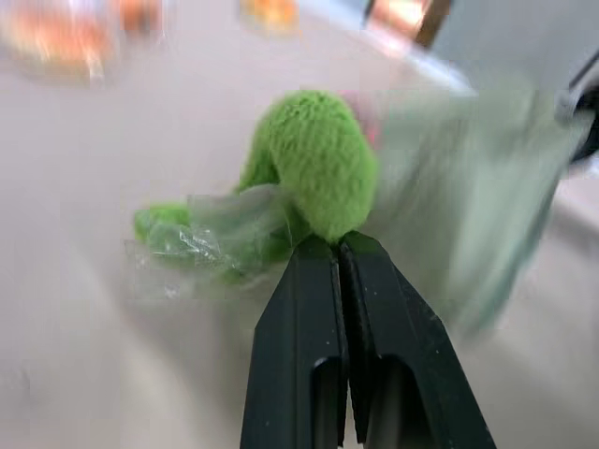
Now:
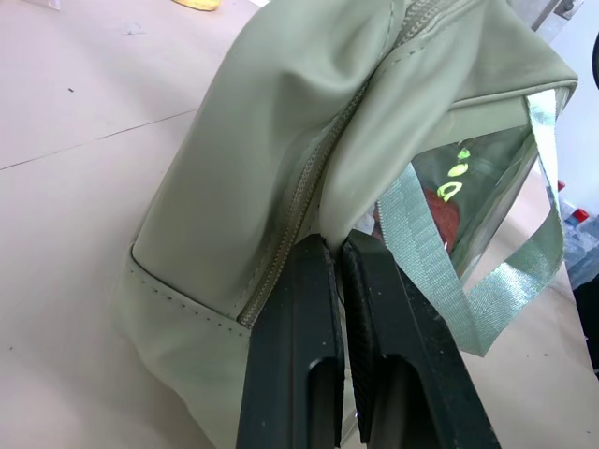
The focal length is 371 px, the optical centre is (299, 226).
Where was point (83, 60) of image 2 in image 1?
[183, 98]
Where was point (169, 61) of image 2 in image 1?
[250, 90]
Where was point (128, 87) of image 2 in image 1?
[218, 121]
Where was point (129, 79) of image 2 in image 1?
[219, 112]
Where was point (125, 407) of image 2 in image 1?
[227, 391]
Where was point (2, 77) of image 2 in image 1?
[127, 122]
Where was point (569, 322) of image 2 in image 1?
out of view
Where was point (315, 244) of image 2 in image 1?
on the gripper
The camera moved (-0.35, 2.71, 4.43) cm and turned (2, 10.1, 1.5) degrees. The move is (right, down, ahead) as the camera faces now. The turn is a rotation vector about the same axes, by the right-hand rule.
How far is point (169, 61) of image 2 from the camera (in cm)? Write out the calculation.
Match in image 1: (250, 90)
Lens distortion: small
Corrected for the turn = (250, 90) rotated by (-2, -10.1, -1.5) degrees = (179, 102)
Parallax in y = 102 − 61 = 41 px
Pixels from centre = 102 − 226 = -124 px
Depth = (focal length × move down − pixels from centre × move ahead) / parallax = (371 × 2.71 − (-124) × 4.43) / 41 = (1005.41 − (-549.32)) / 41 = 1554.73 / 41 = 37.9 cm
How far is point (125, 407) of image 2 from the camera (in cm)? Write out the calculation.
Match in image 1: (227, 391)
Lens distortion: small
Corrected for the turn = (227, 391) rotated by (-2, -10.1, -1.5) degrees = (159, 419)
Parallax in x = 159 − 125 = 34 px
Pixels from centre = 159 − 299 = -140 px
Depth = (focal length × move right − pixels from centre × move ahead) / parallax = (371 × (-0.35) − (-140) × 4.43) / 34 = (-129.85 − (-620.2)) / 34 = 490.35 / 34 = 14.4 cm
